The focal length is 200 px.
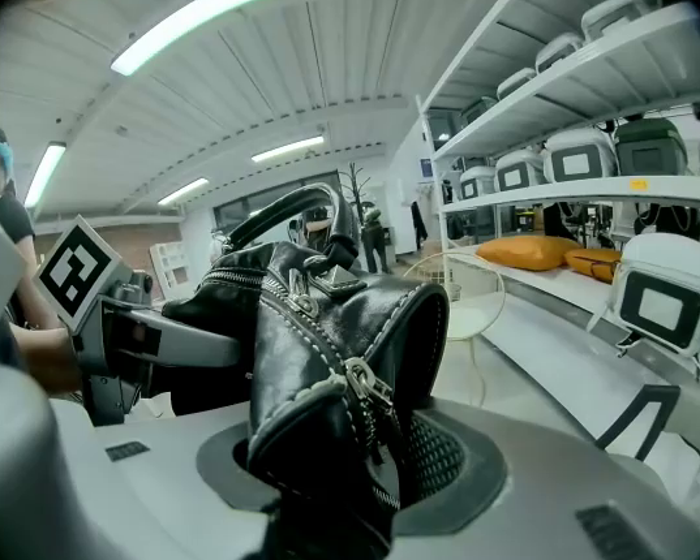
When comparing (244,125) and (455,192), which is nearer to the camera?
(244,125)

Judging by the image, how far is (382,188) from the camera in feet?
13.915

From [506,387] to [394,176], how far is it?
14.709 ft

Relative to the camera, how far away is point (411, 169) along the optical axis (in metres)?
4.204

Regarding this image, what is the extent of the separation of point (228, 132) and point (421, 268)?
367.0 centimetres

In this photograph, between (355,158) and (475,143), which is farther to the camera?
(355,158)

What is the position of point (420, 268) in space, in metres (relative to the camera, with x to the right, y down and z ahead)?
(1.155, -0.190, 3.144)

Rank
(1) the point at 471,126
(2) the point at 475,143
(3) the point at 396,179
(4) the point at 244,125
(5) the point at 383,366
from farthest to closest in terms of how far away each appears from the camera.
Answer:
(3) the point at 396,179, (4) the point at 244,125, (2) the point at 475,143, (1) the point at 471,126, (5) the point at 383,366

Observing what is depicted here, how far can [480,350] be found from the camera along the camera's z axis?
1210 mm

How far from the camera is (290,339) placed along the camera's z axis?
8.2cm

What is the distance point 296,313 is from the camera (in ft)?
0.299

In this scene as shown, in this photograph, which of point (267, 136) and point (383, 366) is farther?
point (267, 136)

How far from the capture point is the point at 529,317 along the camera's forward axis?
1.137m

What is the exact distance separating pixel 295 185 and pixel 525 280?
4953 millimetres

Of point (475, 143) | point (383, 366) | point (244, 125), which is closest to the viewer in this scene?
point (383, 366)

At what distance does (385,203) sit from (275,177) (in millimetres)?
2682

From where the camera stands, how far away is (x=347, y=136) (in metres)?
3.449

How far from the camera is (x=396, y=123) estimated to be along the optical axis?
3037 mm

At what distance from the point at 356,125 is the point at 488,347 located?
12.583 ft

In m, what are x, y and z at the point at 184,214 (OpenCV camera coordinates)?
(-4.461, -1.858, 4.323)

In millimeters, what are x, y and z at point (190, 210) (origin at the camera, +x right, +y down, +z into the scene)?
(-4242, -1939, 4339)

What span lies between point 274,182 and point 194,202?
2292 mm

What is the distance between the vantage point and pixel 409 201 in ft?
13.990
